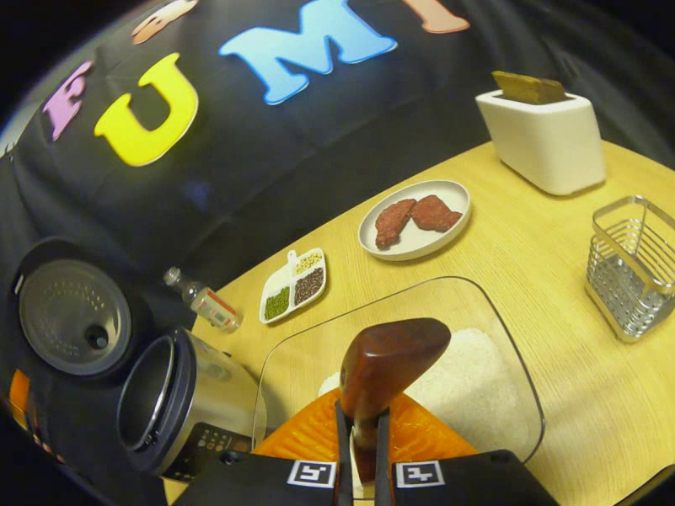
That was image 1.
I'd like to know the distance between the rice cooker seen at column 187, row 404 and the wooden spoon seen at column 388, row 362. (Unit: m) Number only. 0.234
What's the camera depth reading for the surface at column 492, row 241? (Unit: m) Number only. 0.329
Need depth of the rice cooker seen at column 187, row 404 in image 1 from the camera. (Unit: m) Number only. 0.189
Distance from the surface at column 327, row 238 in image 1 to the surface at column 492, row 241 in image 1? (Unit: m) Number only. 0.376
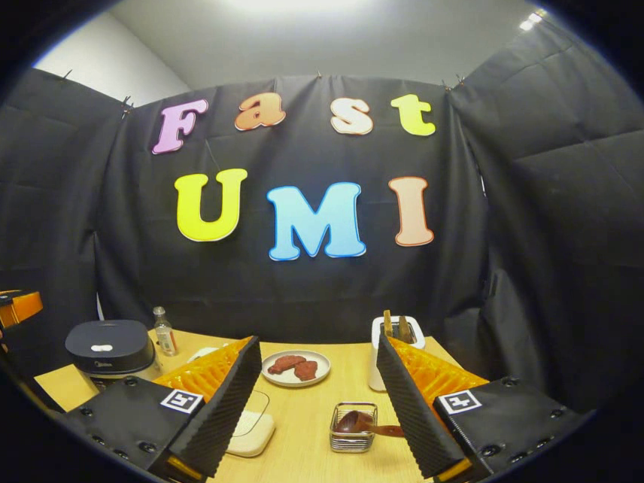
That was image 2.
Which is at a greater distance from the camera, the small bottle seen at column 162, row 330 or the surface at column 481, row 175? surface at column 481, row 175
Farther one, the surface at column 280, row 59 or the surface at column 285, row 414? surface at column 280, row 59
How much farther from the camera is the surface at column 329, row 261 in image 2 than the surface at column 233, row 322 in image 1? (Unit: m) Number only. 0.368
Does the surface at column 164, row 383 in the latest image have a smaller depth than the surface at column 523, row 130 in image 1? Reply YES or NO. YES
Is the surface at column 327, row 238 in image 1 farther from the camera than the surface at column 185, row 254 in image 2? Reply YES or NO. NO
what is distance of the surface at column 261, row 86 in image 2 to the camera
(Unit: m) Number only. 1.029
